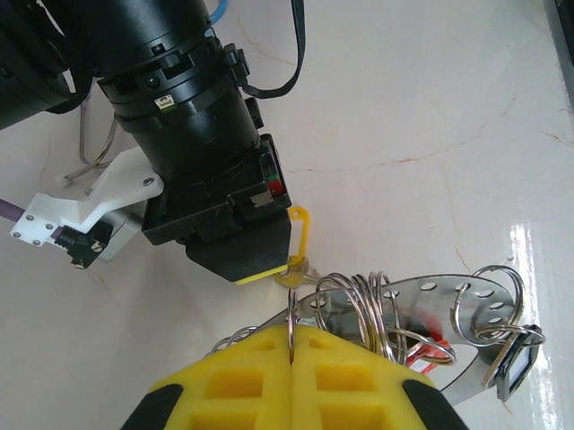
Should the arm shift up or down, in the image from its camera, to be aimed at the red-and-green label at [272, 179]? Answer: Up
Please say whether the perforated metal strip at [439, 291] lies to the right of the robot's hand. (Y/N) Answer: Y
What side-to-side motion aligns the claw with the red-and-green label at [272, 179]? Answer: Left by 0.009 m
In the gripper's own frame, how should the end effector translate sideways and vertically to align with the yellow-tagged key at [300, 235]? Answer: Right by 0.007 m and down by 0.053 m
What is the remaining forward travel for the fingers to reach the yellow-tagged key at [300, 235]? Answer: Around 0.157 m
